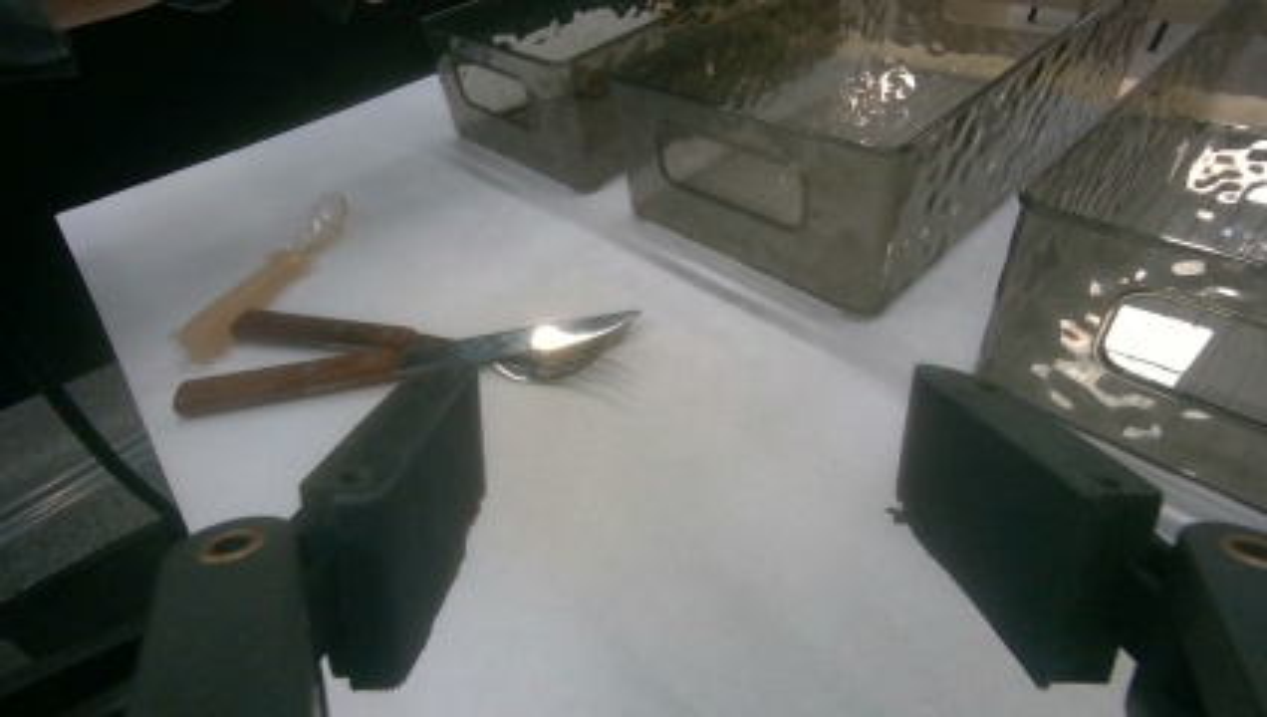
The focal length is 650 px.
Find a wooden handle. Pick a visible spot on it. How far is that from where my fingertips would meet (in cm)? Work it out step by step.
Where the fingertips would meet: at (684, 396), depth ≈ 11.2 cm
Wooden handle: at (213, 395), depth ≈ 27.7 cm
Ahead = object depth − fingertip depth = 27.7 − 11.2 = 16.5 cm
Right of the fingertips ≈ -18.9 cm
Down from the fingertips ≈ 0.9 cm
Straight-line distance = √(ahead² + right² + down²) = √(16.5² + (-18.9)² + 0.9²) = 25.1 cm
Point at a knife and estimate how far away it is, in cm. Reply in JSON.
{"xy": [389, 351], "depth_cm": 28.3}
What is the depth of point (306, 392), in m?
0.279
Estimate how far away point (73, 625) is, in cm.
34.8
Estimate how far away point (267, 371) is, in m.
0.282
